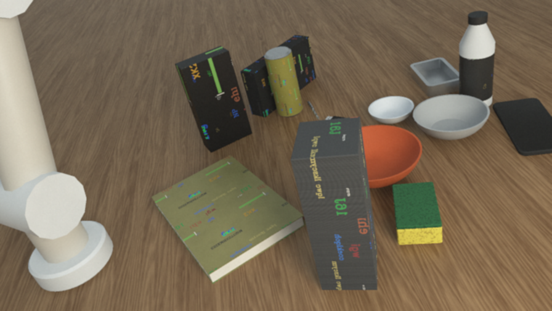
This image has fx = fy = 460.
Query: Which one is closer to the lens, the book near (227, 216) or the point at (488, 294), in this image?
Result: point at (488, 294)
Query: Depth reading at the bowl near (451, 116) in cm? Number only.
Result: 80.9
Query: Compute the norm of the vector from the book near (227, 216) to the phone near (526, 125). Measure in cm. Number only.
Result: 49.7
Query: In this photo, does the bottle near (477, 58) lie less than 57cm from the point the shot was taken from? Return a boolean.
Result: false
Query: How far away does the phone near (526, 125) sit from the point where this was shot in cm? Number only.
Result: 74.0
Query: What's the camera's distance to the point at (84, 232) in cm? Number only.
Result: 68.8
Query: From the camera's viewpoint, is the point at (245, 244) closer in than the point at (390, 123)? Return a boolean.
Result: true
